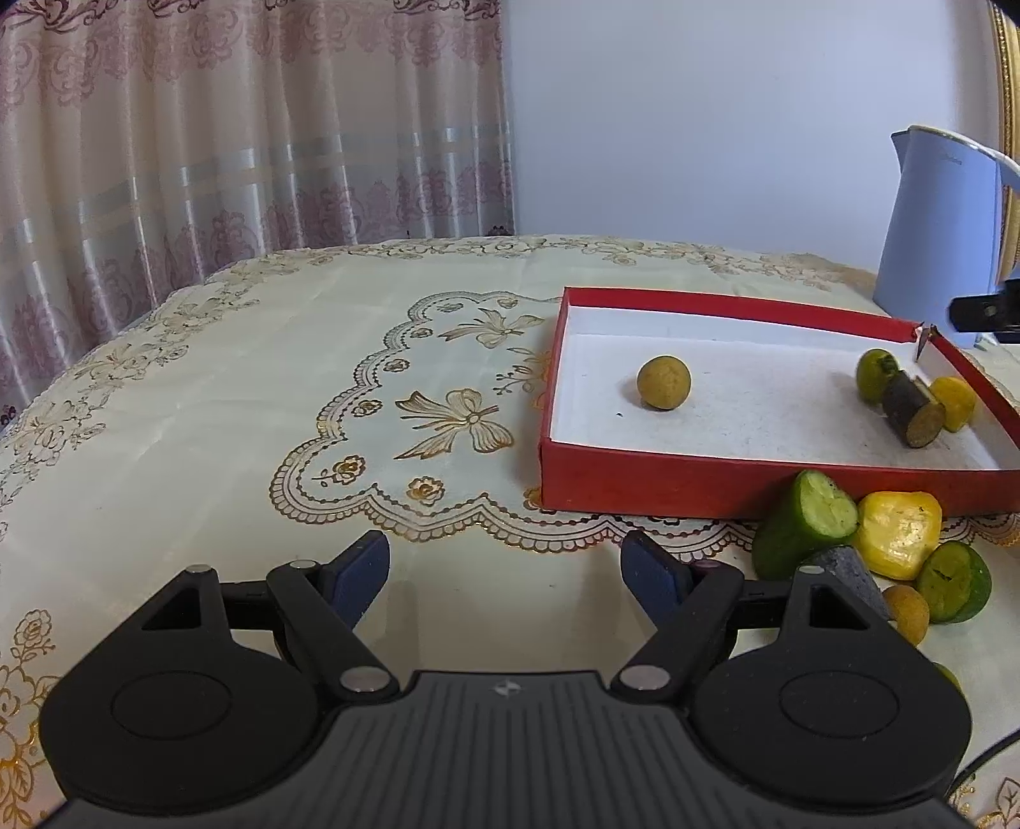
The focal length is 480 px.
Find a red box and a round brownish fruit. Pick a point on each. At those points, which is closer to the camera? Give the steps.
Red box: at (773, 389), depth ≈ 26.4 cm
Round brownish fruit: at (663, 378), depth ≈ 23.7 cm
Comparison: 23.7 < 26.4
Closer to the camera: round brownish fruit
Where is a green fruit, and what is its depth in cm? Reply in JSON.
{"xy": [876, 366], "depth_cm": 22.7}
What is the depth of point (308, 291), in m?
0.458
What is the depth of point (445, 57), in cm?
92.0
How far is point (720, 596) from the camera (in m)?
0.081
